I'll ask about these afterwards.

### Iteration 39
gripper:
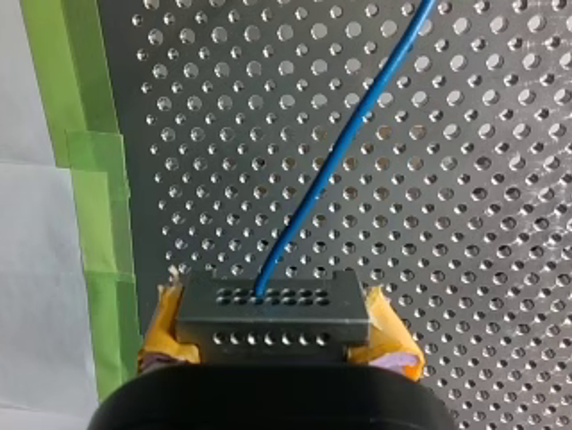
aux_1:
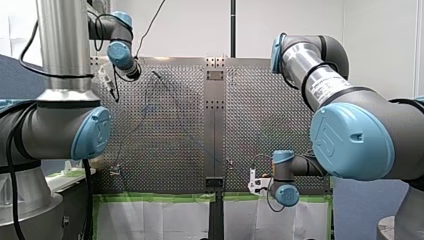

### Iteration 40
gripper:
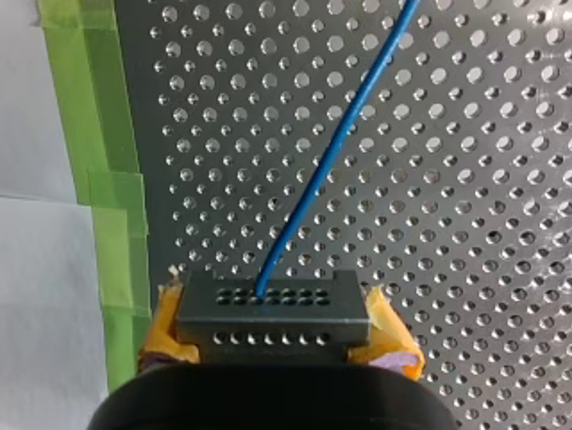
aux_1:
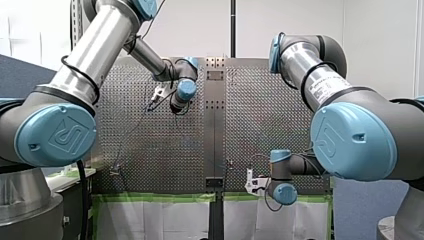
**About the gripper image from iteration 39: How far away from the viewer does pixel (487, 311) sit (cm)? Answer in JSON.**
{"estimate_cm": 38.0}

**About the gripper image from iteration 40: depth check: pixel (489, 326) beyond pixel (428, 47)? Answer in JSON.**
{"estimate": true}

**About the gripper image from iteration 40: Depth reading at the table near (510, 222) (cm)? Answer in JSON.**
{"estimate_cm": 34.9}

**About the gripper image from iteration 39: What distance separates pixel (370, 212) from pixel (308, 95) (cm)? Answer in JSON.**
{"estimate_cm": 8.7}

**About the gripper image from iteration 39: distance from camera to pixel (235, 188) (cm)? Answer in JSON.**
{"estimate_cm": 36.7}

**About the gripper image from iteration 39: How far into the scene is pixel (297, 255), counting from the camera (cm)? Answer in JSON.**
{"estimate_cm": 37.9}

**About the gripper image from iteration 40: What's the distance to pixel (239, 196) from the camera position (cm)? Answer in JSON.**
{"estimate_cm": 36.3}

